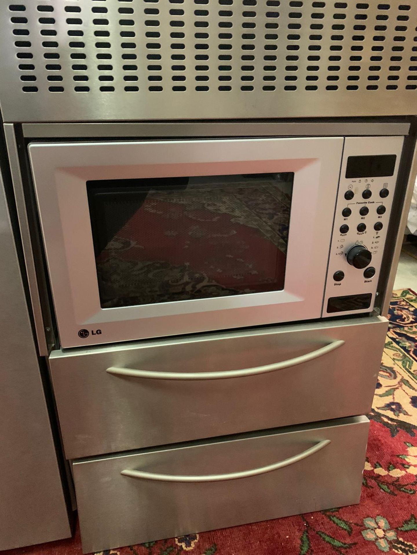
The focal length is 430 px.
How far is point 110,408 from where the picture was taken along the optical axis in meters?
0.79

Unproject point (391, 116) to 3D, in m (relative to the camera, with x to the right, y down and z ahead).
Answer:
(0.30, -0.27, 0.71)

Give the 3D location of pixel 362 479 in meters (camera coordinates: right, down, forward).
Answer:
(0.38, 0.50, 1.05)

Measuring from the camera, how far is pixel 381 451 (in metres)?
1.17

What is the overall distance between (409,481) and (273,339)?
0.63 metres

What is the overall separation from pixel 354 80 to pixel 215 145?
0.24 m

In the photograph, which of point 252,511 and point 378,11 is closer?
point 378,11

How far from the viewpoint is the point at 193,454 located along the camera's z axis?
2.85 feet

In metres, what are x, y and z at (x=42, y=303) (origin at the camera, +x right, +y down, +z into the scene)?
(-0.27, 0.04, 0.70)

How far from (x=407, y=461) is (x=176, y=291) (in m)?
0.84

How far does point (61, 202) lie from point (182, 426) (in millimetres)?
481

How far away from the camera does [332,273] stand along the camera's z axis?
0.78 meters

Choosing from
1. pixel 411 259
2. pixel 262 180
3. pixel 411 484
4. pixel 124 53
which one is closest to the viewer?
pixel 124 53

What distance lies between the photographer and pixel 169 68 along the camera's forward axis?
60cm

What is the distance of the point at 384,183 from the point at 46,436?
2.50 ft

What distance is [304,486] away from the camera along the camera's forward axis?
0.97 metres

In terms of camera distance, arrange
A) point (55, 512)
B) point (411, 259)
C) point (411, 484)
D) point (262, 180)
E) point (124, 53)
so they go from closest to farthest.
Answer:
1. point (124, 53)
2. point (262, 180)
3. point (55, 512)
4. point (411, 484)
5. point (411, 259)

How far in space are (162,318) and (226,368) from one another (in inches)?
6.4

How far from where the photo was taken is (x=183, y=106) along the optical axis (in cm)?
62

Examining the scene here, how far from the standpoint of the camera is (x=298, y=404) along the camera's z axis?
873 millimetres

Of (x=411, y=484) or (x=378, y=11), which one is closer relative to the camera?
(x=378, y=11)

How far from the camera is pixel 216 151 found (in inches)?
25.6

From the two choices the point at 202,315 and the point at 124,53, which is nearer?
the point at 124,53
